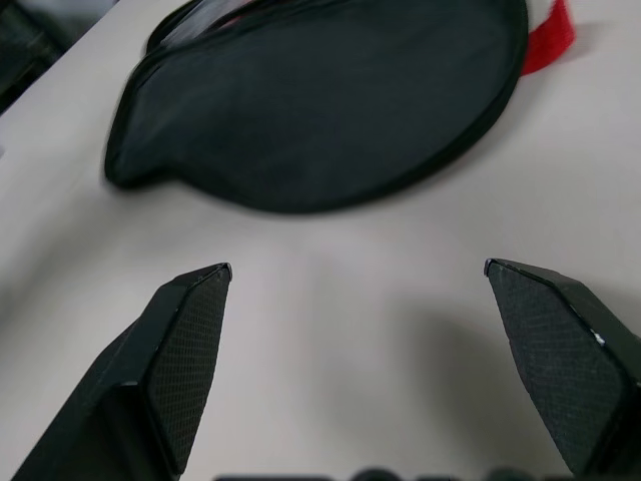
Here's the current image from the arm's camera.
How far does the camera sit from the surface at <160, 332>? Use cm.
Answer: approx. 6.6 cm
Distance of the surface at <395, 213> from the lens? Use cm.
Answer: approx. 17.3 cm
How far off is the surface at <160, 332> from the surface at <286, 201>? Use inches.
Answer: approx. 5.7 in
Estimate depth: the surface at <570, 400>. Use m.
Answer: approx. 0.070 m
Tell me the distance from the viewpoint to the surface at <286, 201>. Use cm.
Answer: approx. 20.5 cm
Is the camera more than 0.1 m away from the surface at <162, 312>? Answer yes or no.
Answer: no
